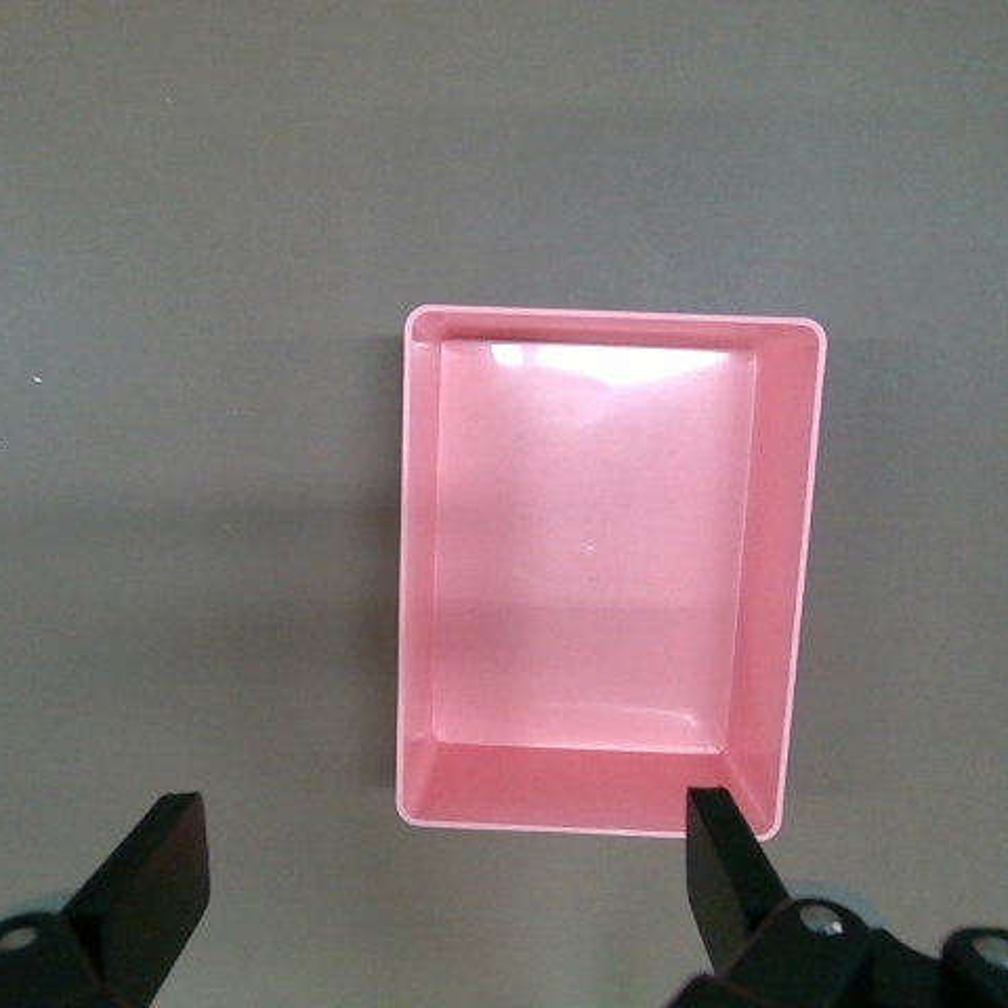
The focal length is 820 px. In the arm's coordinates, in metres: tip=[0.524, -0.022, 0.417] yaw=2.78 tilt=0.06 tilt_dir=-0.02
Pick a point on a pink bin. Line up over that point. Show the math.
Pink bin: at (610, 463)
Where the gripper would land: (510, 512)
Error right in the image ≈ 0.069 m
Error up in the image ≈ 0.035 m
Image right, in the arm's axes = (cos(yaw), sin(yaw)) = (cos(2.78), sin(2.78)) = (-0.935, 0.354)
Image up, in the arm's axes = (-sin(yaw), cos(yaw)) = (-0.354, -0.935)
Move = error right × image right + error up × image up = 0.069 × (-0.935, 0.354) + 0.035 × (-0.354, -0.935) = (-0.077, -0.008) m
Goal = tip + move = (0.524, -0.022) + (-0.077, -0.008) = (0.447, -0.030) m
Distance to move = √((-0.077)² + (-0.008)²) = 0.077 m
Lined up to begin with (within 0.02 m)? 0.077 ≥ 0.02, so no
